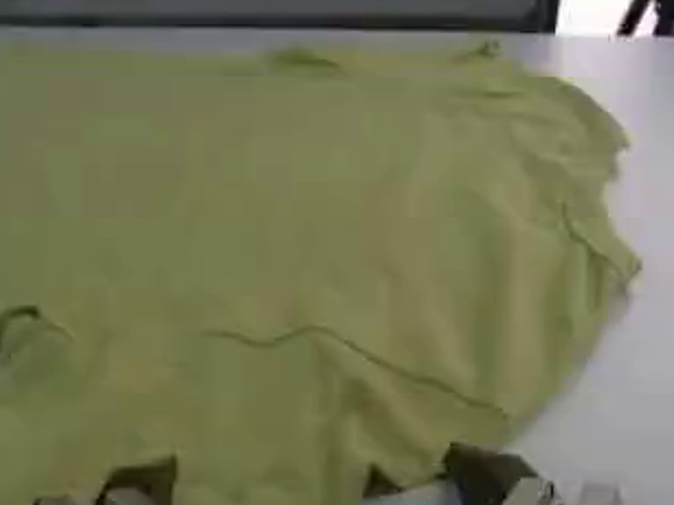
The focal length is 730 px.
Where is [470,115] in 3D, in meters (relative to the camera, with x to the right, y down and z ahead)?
(0.085, -0.087, 0.481)

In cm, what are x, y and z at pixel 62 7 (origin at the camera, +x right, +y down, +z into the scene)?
(-45.7, -40.4, 122.1)

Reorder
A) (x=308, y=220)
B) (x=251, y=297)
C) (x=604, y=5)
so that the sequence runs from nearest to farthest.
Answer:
(x=251, y=297) < (x=308, y=220) < (x=604, y=5)

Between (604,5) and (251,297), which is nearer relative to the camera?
(251,297)

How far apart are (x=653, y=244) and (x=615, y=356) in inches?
3.60

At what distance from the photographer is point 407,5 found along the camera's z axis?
1131 millimetres

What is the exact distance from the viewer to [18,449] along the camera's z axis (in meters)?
0.229

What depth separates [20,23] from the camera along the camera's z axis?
135.3 cm

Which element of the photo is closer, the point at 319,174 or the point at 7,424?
the point at 7,424

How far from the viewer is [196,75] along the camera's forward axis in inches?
22.62

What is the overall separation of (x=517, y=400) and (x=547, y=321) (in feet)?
0.166

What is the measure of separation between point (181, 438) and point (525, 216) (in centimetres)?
20.5

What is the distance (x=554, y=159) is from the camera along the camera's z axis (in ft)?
1.340

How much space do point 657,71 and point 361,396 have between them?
1.388 feet

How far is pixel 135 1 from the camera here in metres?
1.189

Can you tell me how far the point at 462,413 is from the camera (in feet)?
0.806

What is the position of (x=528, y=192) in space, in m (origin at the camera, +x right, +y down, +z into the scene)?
(0.097, -0.030, 0.382)

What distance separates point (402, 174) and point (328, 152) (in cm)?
5.3

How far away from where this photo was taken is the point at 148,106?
0.518m

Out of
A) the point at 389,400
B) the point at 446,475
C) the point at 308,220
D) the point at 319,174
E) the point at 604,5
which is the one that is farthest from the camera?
the point at 604,5

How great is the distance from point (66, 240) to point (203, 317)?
10.3 cm

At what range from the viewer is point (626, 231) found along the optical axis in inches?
13.91
